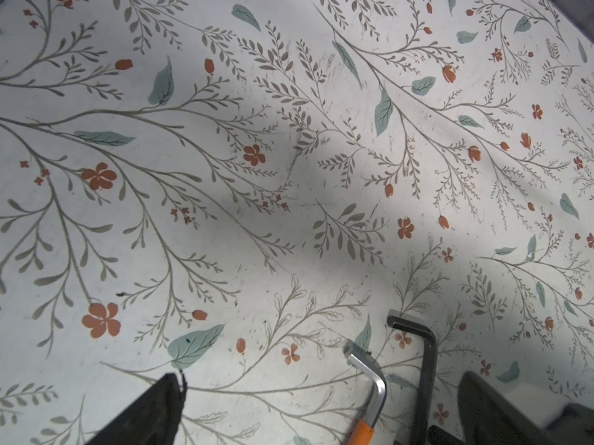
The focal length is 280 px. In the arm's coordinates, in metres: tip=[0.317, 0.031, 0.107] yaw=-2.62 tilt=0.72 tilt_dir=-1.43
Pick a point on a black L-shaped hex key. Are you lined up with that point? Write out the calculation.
Black L-shaped hex key: pixel (408, 323)
Where the gripper would land if lowered vertically: (269, 341)
Offset right in the picture ≈ 0.105 m
Offset up in the picture ≈ 0.006 m
Picture right, in the arm's axes = (cos(yaw), sin(yaw)) = (cos(-2.62), sin(-2.62)) = (-0.867, -0.498)
Picture up, in the arm's axes = (-sin(yaw), cos(yaw)) = (0.498, -0.867)
Move = offset right × picture right + offset up × picture up = 0.105 × (-0.867, -0.498) + 0.006 × (0.498, -0.867) = (-0.088, -0.057) m
Goal = tip + move = (0.317, 0.031) + (-0.088, -0.057) = (0.229, -0.026) m
Length of the move = √((-0.088)² + (-0.057)²) = 0.105 m
Lined up (within 0.02 m)? 0.105 ≥ 0.02, so no
